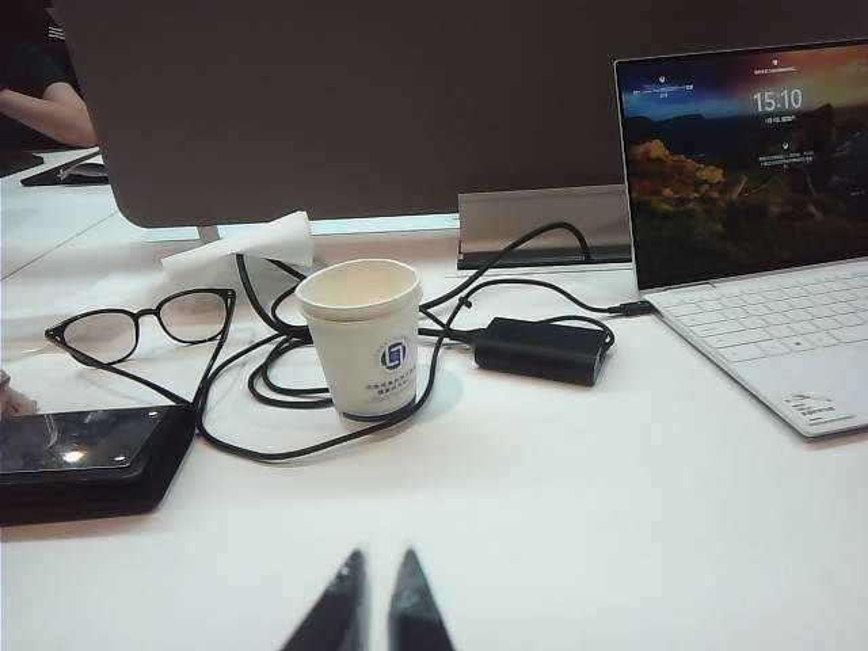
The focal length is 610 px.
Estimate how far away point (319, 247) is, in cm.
73.2
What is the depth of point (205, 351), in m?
0.51
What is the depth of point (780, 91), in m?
0.55
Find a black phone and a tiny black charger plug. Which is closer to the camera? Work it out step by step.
Black phone: at (101, 461), depth ≈ 34.6 cm
Tiny black charger plug: at (549, 351), depth ≈ 43.5 cm
Comparison: 34.6 < 43.5
Closer: black phone
